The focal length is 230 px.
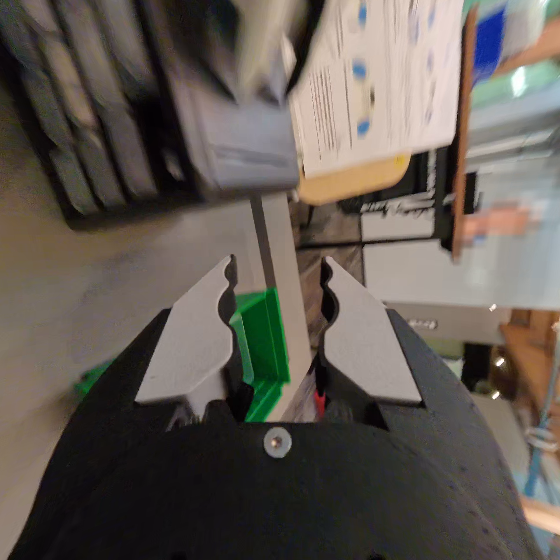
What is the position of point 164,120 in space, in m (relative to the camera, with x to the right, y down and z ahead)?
(-0.080, -0.111, 0.163)

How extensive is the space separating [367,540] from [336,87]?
47.1 cm

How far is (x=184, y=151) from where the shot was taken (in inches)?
5.51

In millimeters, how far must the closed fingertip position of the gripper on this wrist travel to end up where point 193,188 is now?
72

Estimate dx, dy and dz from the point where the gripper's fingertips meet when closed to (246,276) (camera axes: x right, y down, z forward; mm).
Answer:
(-75, 7, 377)

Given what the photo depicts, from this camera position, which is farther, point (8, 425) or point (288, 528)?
point (8, 425)

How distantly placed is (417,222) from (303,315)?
396.6 cm

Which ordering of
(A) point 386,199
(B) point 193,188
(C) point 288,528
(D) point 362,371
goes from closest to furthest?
(C) point 288,528 < (D) point 362,371 < (B) point 193,188 < (A) point 386,199

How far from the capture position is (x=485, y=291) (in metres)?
3.889

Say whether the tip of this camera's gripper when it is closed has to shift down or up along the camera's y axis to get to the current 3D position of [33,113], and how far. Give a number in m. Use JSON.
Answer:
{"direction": "up", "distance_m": 0.142}

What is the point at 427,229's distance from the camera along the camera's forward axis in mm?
3842

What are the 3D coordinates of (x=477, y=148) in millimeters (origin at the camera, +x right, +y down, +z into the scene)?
(2759, -1833, 3286)

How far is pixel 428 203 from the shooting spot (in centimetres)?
200.4

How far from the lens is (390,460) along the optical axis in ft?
0.154

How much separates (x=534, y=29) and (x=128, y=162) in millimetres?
1764

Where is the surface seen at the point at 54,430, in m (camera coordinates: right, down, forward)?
(-0.238, 0.159, 0.249)

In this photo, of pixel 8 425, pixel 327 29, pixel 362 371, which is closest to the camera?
pixel 362 371

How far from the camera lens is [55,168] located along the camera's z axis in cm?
23.1

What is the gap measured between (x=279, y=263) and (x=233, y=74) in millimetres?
496

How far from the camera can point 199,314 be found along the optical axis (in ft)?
0.288

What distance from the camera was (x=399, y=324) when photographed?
8.5 centimetres

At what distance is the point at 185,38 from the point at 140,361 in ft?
0.587

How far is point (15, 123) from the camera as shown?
8.89 inches

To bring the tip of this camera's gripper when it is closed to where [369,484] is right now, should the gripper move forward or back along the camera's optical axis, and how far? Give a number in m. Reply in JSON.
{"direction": "back", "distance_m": 0.109}

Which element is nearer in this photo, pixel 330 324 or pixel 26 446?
pixel 330 324

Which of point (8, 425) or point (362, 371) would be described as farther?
point (8, 425)

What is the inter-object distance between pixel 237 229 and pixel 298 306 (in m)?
0.356
